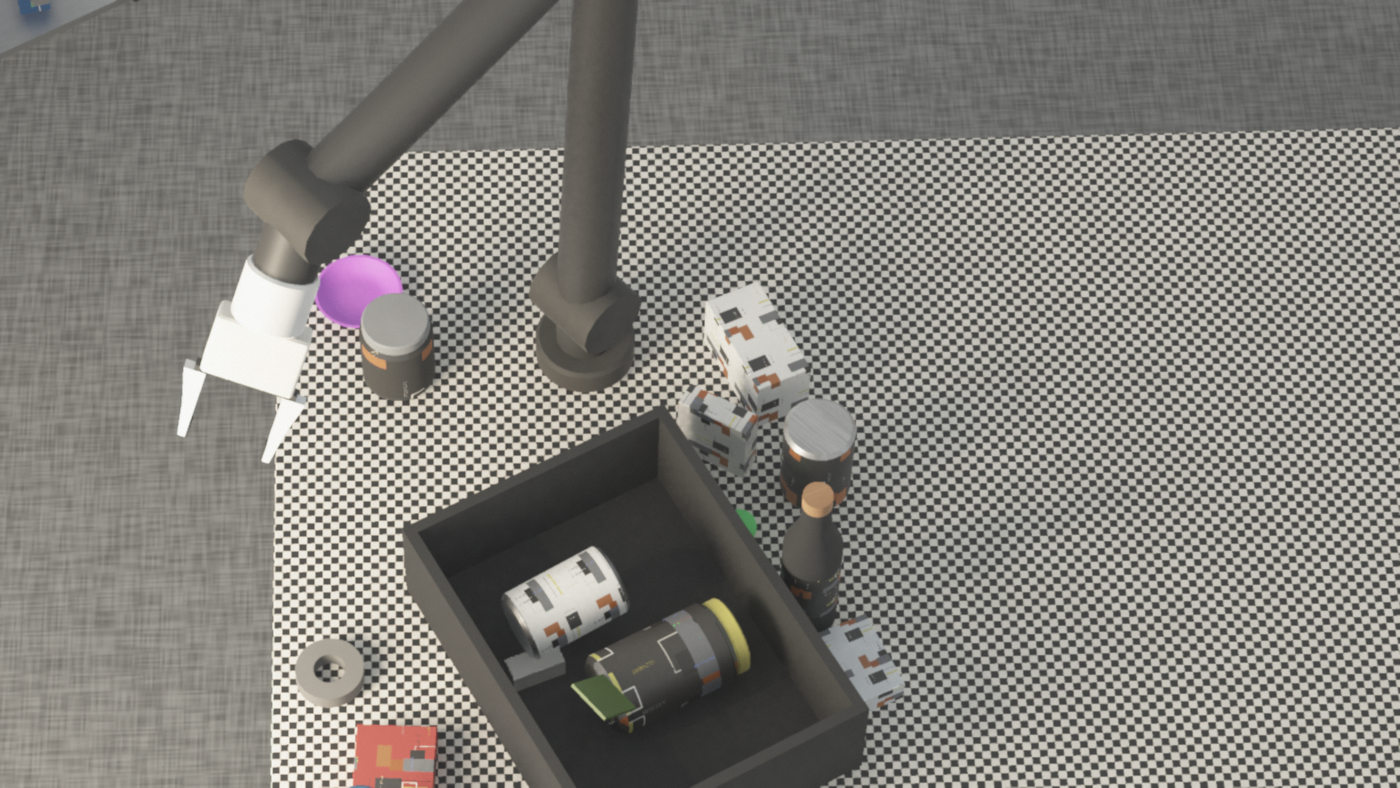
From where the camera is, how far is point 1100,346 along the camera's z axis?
401.9cm

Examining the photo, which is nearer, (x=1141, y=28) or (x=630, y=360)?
(x=630, y=360)

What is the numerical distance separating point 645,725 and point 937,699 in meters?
0.295

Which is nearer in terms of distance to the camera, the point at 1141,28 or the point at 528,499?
the point at 528,499

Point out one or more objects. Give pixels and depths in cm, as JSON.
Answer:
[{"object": "box", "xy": [756, 353], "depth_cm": 391.4}, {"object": "jar", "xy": [673, 662], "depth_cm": 370.3}]

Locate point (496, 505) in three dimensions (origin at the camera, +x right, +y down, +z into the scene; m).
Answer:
(-0.204, 0.112, 3.778)

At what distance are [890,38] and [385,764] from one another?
6.261 ft

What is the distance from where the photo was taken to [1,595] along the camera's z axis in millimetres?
4782

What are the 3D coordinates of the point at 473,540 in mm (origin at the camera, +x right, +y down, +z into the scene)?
(-229, 148, 3809)

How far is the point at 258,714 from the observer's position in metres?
4.700

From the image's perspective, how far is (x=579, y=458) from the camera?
12.446ft

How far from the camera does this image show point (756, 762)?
11.836ft

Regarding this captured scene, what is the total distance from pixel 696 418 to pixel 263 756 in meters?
1.051

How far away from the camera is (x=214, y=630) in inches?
187.50

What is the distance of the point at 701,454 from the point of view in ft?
12.872

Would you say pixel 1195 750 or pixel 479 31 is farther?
pixel 1195 750

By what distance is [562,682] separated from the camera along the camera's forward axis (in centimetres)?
378.1

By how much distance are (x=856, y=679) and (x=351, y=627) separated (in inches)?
20.23
